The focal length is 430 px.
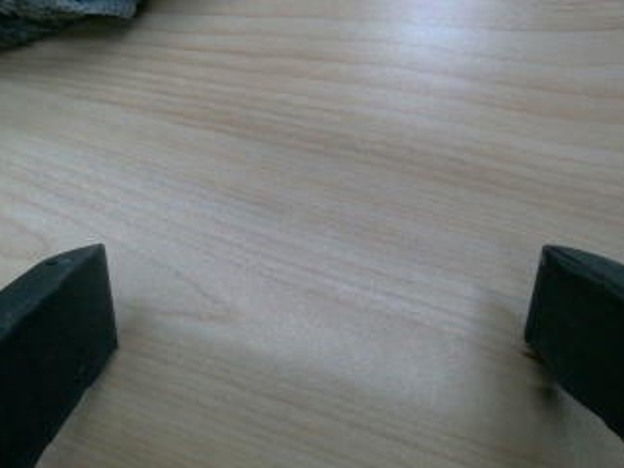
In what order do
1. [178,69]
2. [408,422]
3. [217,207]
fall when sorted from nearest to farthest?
[408,422], [217,207], [178,69]

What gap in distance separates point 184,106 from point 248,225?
0.046 meters

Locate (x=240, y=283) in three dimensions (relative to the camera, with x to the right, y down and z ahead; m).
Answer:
(-0.017, 0.012, 0.101)

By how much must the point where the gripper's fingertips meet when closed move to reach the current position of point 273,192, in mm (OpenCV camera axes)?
(-11, -18, 0)

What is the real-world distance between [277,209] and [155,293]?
1.46 inches

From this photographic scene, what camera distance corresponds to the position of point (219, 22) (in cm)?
14.3

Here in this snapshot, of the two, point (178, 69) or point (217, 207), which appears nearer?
point (217, 207)

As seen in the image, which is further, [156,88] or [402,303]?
[156,88]

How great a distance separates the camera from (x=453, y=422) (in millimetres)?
90

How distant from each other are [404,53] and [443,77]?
15mm

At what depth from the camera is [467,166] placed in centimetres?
12.1

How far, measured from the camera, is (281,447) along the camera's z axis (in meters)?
0.086

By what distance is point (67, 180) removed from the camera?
0.111 m

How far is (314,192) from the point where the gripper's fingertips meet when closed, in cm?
1.8

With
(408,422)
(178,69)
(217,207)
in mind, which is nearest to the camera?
(408,422)

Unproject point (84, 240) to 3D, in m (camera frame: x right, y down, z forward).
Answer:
(-0.058, 0.002, 0.104)

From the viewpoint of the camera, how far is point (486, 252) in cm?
10.8

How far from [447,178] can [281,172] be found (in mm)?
45

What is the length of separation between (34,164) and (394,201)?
0.327 ft

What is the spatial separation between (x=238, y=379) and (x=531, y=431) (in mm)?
62

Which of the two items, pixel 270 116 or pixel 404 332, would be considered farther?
pixel 270 116

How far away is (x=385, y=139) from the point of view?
0.124m

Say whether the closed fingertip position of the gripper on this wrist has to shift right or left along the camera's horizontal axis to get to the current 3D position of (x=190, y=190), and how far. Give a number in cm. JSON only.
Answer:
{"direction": "left", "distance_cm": 3.4}

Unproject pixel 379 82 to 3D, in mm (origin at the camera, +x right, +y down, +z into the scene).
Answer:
(21, -47, 134)

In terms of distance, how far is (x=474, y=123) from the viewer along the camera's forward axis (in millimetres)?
128

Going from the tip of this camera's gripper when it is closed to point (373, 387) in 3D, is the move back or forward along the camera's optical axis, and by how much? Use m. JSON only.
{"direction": "back", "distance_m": 0.021}

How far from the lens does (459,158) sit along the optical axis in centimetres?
12.2
